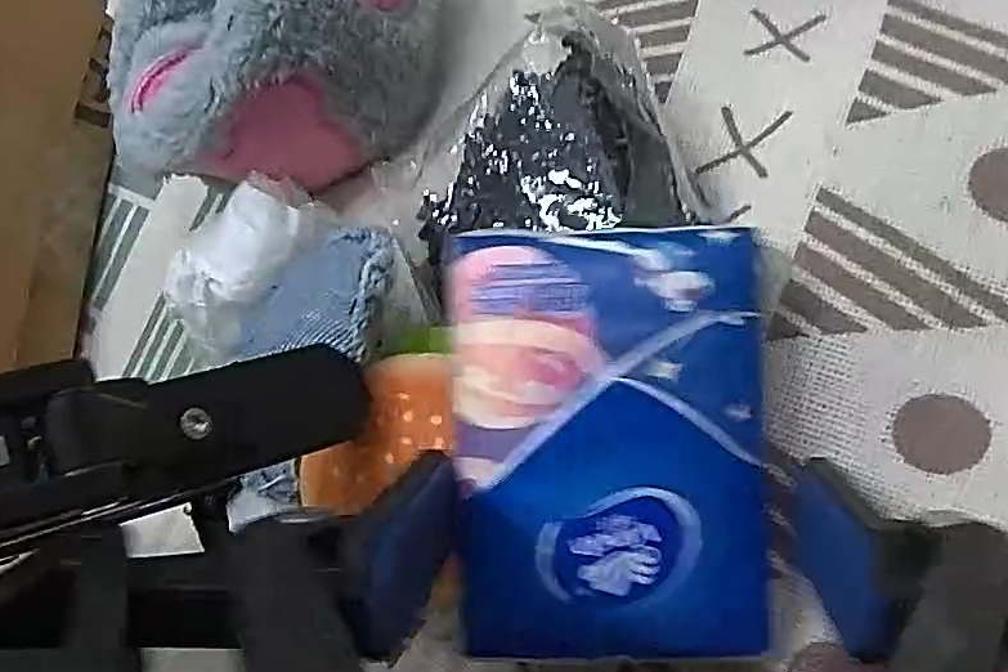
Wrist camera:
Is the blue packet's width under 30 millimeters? no
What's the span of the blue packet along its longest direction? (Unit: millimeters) 62 millimeters
